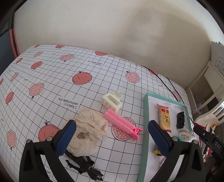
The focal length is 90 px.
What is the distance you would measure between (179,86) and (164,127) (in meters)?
0.368

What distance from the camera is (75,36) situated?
0.425m

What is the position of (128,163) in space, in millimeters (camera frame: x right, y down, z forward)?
(42, 164, 163)

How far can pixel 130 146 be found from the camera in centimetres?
18.9

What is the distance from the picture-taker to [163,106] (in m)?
0.259

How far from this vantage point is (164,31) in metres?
0.283

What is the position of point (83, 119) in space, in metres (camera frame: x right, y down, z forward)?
(-0.059, 0.047, 0.171)

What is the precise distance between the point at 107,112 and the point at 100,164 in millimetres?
131

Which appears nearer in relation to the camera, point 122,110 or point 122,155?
point 122,155

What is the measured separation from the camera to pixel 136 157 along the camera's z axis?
17.4cm

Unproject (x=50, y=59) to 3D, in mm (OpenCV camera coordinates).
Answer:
(-313, -190, 324)

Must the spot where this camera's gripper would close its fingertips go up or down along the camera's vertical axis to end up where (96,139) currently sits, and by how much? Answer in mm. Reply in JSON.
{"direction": "down", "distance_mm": 54}

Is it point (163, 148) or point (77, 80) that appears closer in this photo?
point (163, 148)

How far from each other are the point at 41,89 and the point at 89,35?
405 mm

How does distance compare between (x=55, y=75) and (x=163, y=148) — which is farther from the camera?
(x=55, y=75)

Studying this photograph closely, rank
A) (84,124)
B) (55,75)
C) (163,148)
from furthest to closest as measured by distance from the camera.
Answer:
1. (55,75)
2. (84,124)
3. (163,148)

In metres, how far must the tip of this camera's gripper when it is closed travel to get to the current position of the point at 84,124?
0.065

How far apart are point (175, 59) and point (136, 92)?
0.367 m

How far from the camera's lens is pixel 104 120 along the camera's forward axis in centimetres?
20.7

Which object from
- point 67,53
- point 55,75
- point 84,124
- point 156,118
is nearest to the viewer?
point 84,124

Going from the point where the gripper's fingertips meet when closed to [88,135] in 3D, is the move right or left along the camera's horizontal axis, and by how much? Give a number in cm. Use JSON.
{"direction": "left", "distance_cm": 5.0}

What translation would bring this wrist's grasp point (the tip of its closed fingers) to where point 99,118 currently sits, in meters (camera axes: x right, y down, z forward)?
(-0.028, 0.016, 0.067)

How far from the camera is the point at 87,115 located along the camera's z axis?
189 millimetres

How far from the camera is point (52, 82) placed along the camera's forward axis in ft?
0.827

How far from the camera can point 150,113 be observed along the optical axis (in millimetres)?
255

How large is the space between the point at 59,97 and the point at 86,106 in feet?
0.309

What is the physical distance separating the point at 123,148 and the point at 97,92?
0.179m
